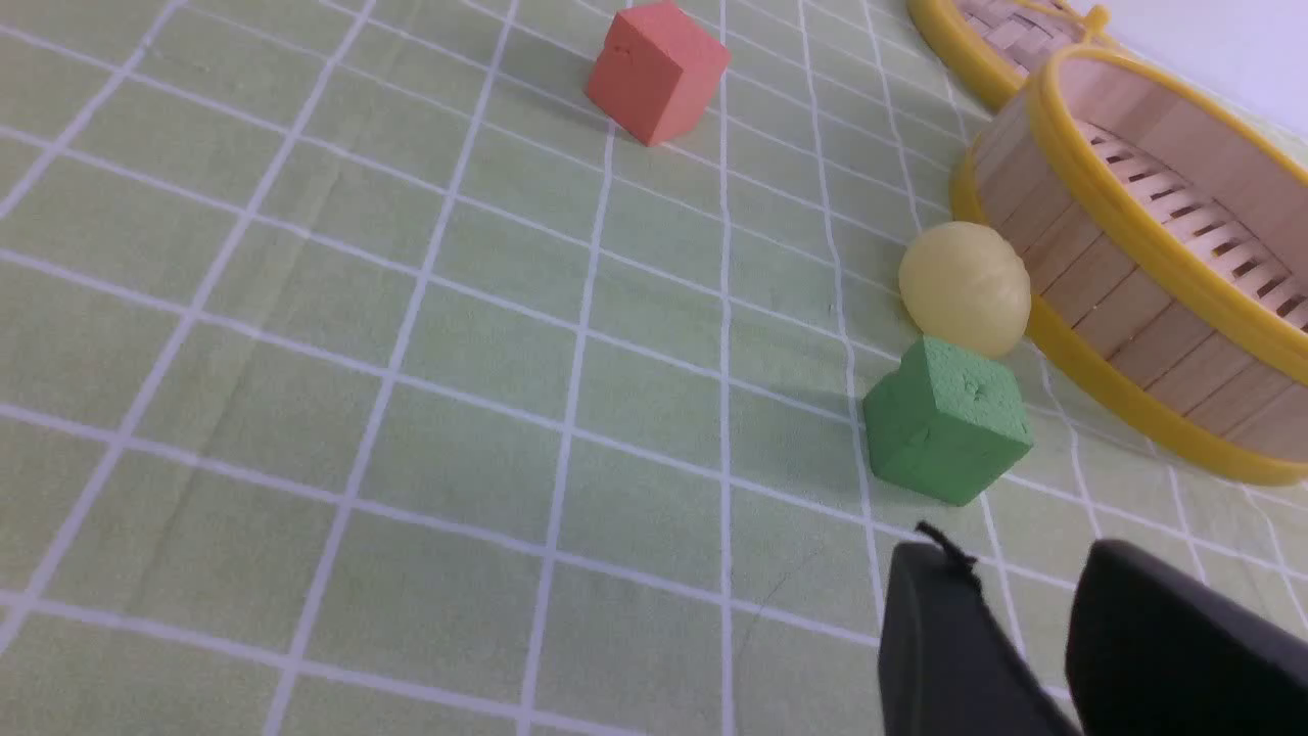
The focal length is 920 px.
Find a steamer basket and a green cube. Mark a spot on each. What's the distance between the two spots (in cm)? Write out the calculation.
Steamer basket: at (1147, 228), depth ≈ 34.4 cm
Green cube: at (942, 407), depth ≈ 27.1 cm
Difference across the image ≈ 11.7 cm
Depth difference = 34.4 - 27.1 = 7.3 cm
Total distance = √(difference across the image² + depth difference²) = √(11.7² + 7.3²) = 13.8 cm
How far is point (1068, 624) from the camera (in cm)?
11.4
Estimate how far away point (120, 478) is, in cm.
19.0
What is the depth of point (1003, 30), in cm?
55.0
